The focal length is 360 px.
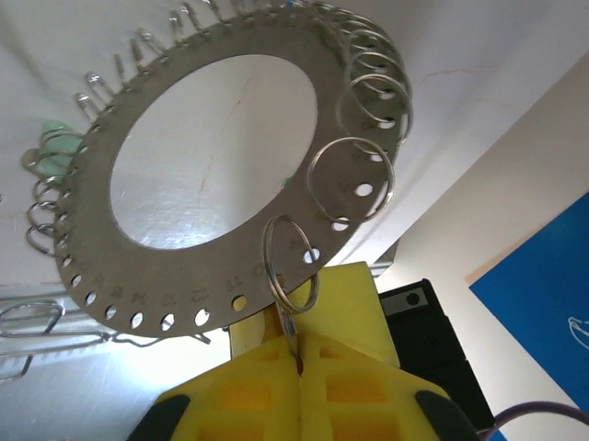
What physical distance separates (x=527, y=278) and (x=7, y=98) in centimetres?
67.5

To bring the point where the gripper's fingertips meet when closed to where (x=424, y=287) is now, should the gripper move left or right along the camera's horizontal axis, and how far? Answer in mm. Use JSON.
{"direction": "right", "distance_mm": 60}

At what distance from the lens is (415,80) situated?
32.8 centimetres

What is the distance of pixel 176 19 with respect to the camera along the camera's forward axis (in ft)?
0.609

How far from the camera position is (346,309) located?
102 millimetres

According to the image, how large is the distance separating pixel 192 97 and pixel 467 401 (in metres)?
0.214

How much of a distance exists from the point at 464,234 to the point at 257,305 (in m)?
0.629

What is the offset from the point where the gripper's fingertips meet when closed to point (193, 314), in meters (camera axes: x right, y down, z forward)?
(-0.032, -0.007, 0.014)

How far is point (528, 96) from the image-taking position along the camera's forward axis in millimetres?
479

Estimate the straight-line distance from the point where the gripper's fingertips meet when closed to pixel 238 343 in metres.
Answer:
0.024

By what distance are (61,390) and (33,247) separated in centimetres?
26.7

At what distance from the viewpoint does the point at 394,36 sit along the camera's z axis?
0.275m

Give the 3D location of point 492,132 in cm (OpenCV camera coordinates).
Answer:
(28.0, -12.4, 50.9)

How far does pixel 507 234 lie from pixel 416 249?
0.524ft

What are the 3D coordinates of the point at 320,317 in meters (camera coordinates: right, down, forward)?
(0.007, 0.026, 0.096)

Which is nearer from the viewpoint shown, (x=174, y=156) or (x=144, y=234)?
(x=174, y=156)

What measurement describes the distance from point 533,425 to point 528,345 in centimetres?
12.2

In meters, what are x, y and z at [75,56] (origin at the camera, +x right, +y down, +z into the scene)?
(-0.108, -0.080, 0.175)

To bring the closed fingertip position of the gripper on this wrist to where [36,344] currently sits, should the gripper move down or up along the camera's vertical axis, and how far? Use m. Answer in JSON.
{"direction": "down", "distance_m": 0.079}

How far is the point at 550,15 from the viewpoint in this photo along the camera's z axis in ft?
1.195

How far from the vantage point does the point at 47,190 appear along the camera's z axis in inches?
8.47

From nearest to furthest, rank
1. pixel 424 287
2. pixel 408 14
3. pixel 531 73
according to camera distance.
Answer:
pixel 424 287 < pixel 408 14 < pixel 531 73

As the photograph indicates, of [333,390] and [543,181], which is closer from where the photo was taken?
[333,390]

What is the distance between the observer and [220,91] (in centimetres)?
23.2

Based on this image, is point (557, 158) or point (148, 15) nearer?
point (148, 15)

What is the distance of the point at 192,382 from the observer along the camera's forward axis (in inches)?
2.71

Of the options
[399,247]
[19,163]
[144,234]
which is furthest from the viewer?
[399,247]
